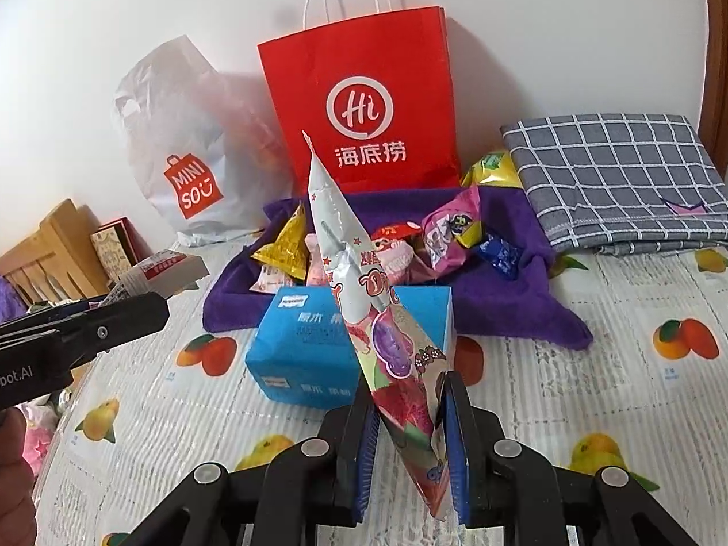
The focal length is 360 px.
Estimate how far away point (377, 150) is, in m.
0.43
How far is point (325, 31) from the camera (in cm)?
32.1
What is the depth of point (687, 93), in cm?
38.9
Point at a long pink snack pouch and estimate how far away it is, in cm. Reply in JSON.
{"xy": [382, 314], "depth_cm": 9.6}
